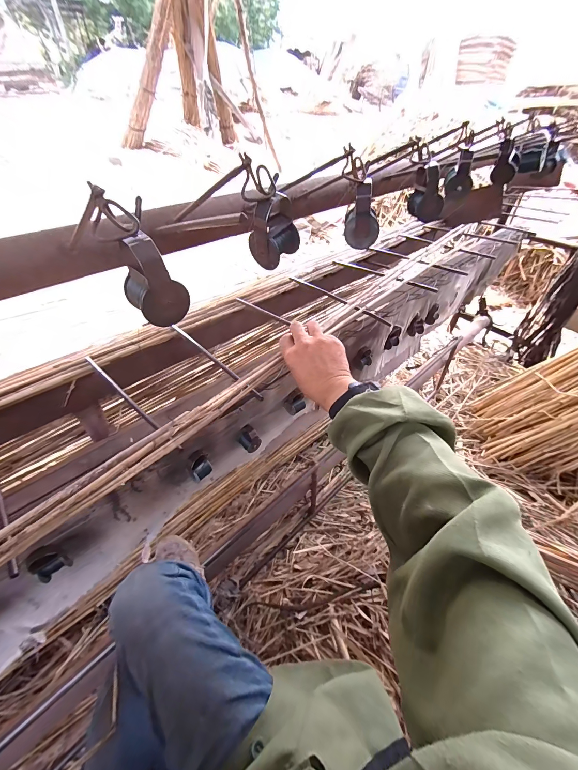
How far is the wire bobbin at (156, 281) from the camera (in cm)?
27.8
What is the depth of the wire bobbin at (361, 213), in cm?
40.7
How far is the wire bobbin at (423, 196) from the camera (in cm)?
47.8
